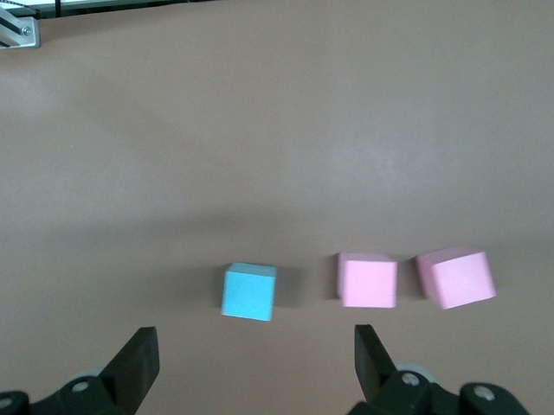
[INFO] camera-to-pink cubes at column 367, row 279 distance (centimeters): 42.1
[INFO] Euclidean the pink cubes at column 367, row 279–the light blue cube at column 249, row 292 (centimeters): 15.0
[INFO] Euclidean point column 7, row 144–point column 381, row 194 (centimeters): 55.5
[INFO] farthest of the light blue cube at column 249, row 292 and point column 7, row 144: point column 7, row 144
[INFO] Euclidean distance point column 65, row 277 to point column 531, row 115 (centimeters): 71.1
[INFO] camera depth of point column 381, row 194 (centimeters): 47.3
